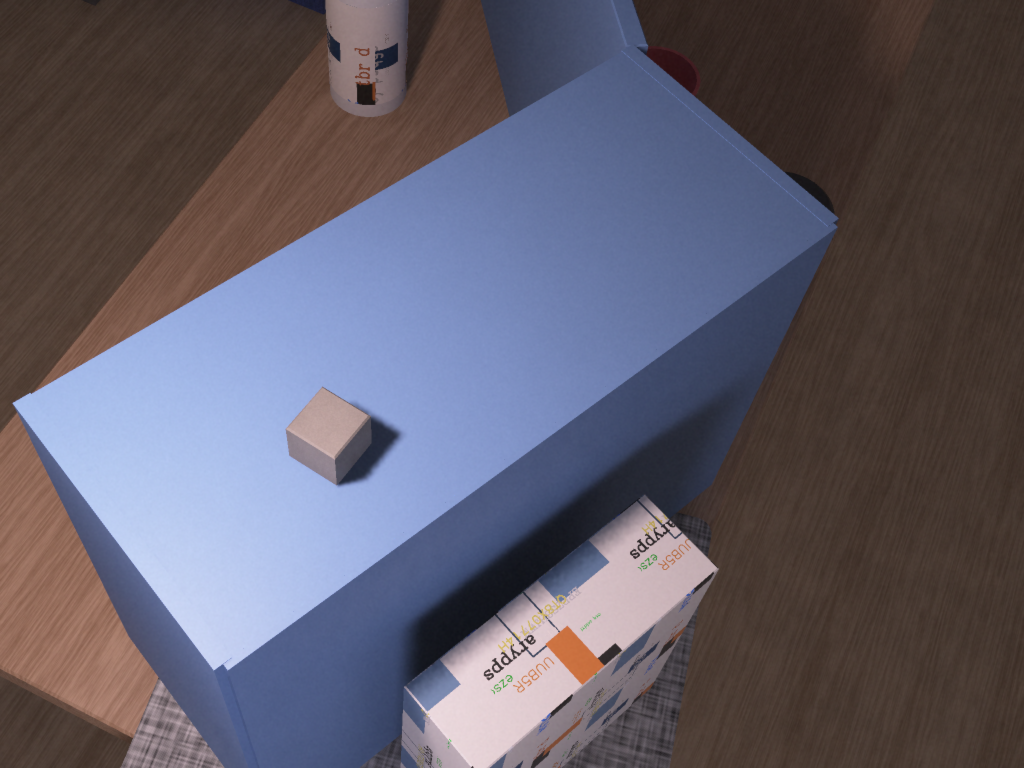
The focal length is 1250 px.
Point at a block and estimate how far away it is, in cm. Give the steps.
Pixel: (329, 435)
Endpoints: (308, 467), (349, 403)
Size in pixels = sqrt((349 - 308)^2 + (467 - 403)^2) = 76 px
True size: about 3.6 cm
Depth = focal length * true size / size in pixels = 1250 * 3.6 / 76 = 59.2 cm
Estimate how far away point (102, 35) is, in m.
2.408
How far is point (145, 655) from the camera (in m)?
0.820
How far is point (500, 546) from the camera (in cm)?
67.7
